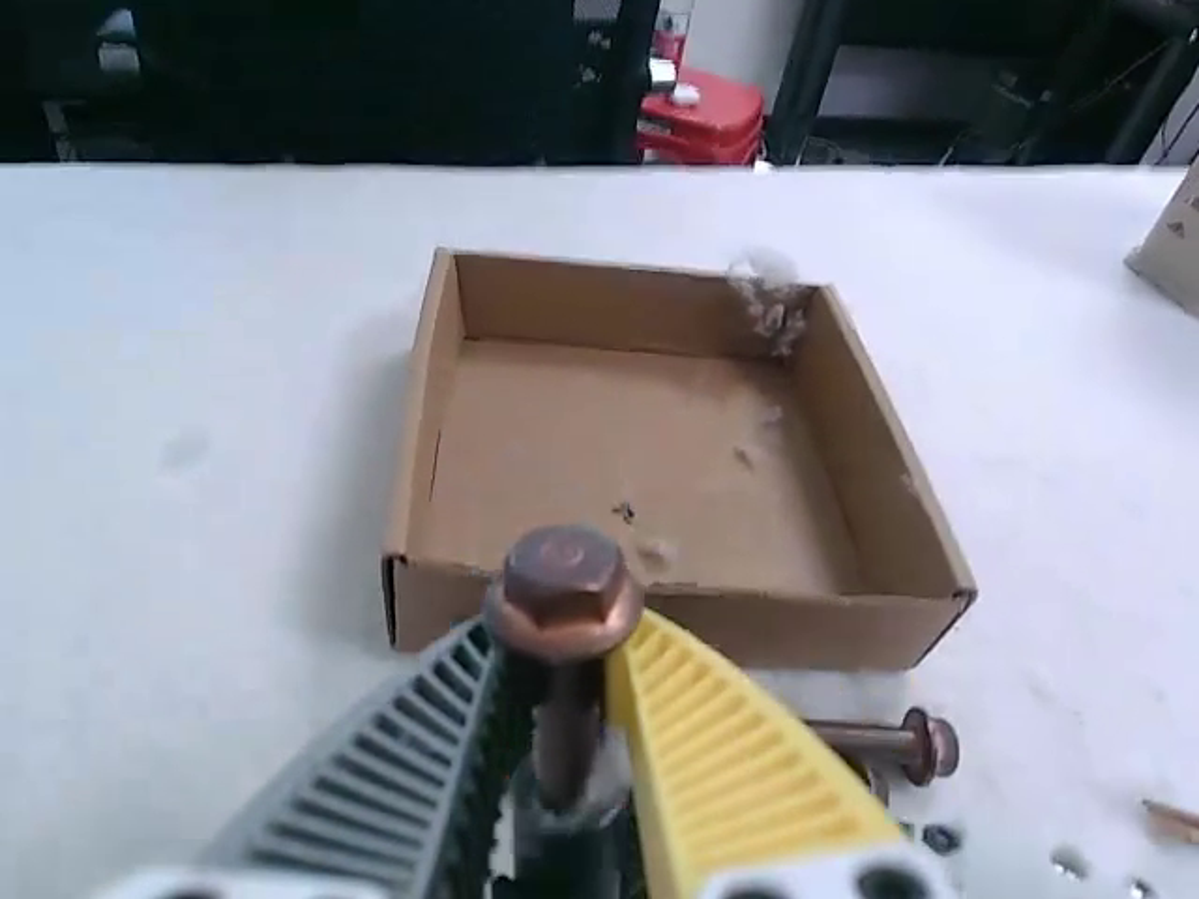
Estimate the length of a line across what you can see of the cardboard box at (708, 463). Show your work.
Physical size ~ 16.6 cm
Edges: (401, 449), (923, 473)
Apparent size = sqrt((923 - 401)**2 + (473 - 449)**2) = 523 px
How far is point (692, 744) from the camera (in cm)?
9.4
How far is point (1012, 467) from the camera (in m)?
0.369
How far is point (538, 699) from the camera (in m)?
0.116
